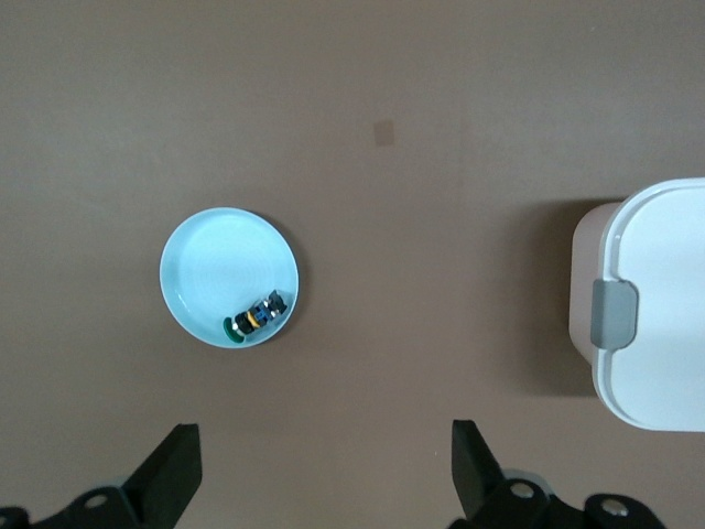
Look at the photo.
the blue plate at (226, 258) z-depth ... 562 mm
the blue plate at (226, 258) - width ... 184 mm
